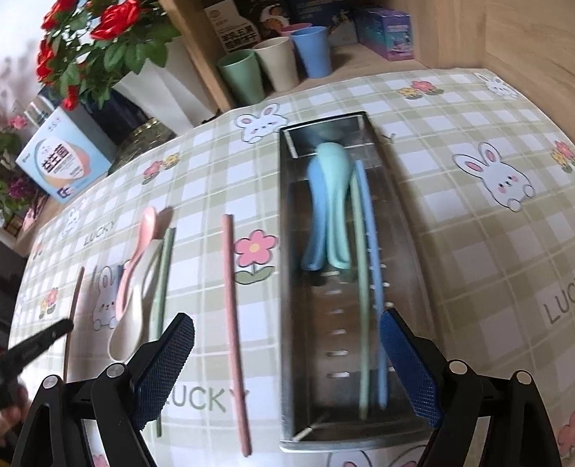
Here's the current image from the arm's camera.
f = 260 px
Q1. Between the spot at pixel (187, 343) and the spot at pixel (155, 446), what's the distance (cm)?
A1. 17.2

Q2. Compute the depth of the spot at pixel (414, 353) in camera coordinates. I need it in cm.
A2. 7.5

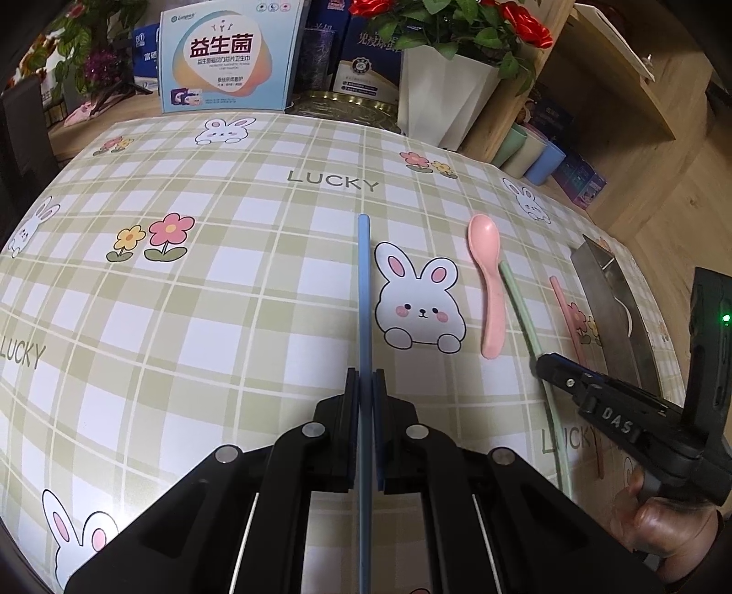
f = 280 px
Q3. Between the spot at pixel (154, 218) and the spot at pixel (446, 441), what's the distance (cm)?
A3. 26.2

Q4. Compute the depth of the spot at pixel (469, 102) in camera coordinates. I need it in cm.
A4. 33.4

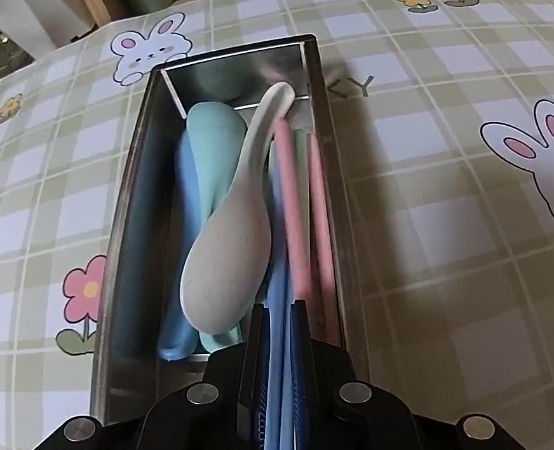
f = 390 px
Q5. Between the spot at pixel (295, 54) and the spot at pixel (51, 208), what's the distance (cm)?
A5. 17.9

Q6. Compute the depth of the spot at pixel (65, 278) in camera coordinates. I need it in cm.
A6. 19.6

